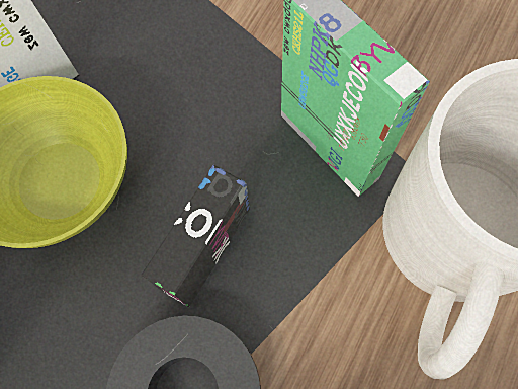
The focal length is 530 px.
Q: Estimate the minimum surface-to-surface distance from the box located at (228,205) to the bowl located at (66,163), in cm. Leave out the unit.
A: 3.4
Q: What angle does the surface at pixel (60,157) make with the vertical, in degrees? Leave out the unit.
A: 90
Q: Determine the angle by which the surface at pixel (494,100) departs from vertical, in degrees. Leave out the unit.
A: 0
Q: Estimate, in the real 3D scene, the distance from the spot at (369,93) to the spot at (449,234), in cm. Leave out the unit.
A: 5.9
